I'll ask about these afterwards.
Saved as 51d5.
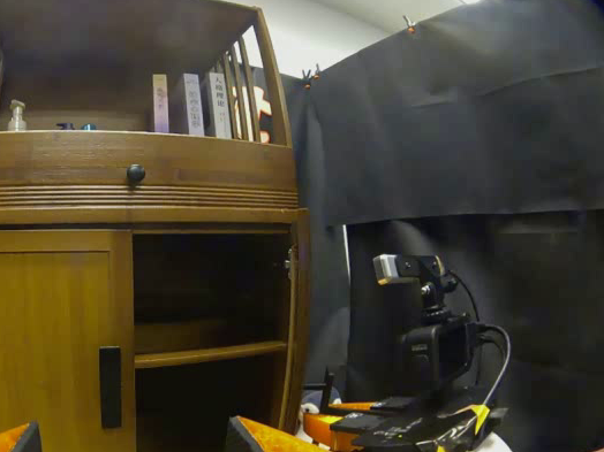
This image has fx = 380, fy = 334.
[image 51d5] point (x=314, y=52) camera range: 60.0 inches
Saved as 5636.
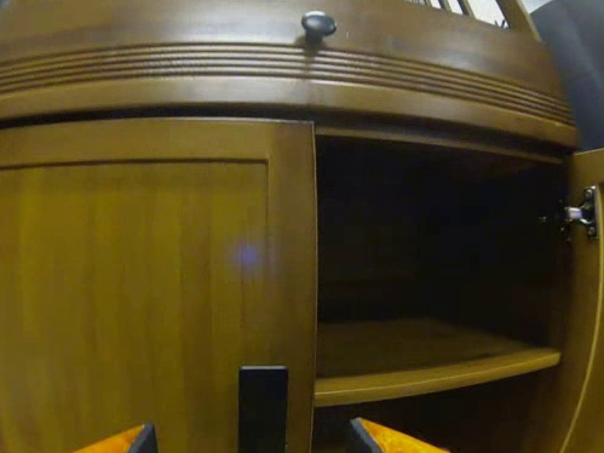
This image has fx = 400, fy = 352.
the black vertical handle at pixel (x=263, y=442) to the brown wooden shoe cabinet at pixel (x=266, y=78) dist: 10.9 inches
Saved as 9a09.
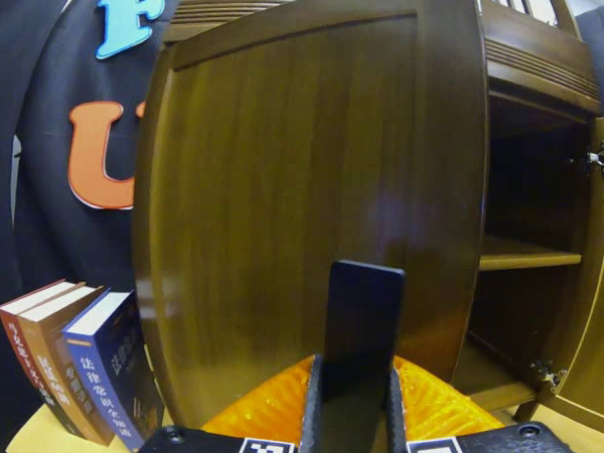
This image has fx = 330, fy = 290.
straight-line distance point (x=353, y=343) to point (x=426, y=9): 7.0 inches
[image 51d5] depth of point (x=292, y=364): 22.3 inches
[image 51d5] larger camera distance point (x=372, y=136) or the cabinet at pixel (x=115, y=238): point (x=372, y=136)
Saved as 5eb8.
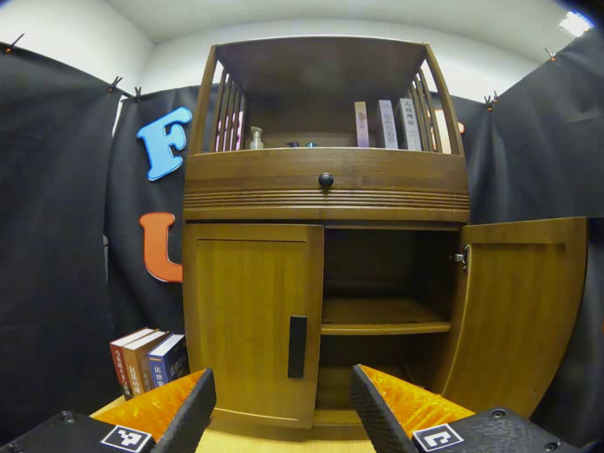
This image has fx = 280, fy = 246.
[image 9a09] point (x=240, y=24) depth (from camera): 7.1 inches
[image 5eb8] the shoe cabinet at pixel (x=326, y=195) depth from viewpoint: 18.5 inches
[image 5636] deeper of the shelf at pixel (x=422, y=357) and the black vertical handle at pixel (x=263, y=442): the shelf
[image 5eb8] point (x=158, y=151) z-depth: 38.3 inches
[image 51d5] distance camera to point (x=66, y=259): 15.2 inches
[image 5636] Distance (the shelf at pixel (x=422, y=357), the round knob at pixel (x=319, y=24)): 12.7 inches
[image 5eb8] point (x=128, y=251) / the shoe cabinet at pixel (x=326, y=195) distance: 33.6 inches
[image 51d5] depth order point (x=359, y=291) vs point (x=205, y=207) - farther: point (x=359, y=291)
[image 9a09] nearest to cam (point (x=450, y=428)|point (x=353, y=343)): point (x=450, y=428)
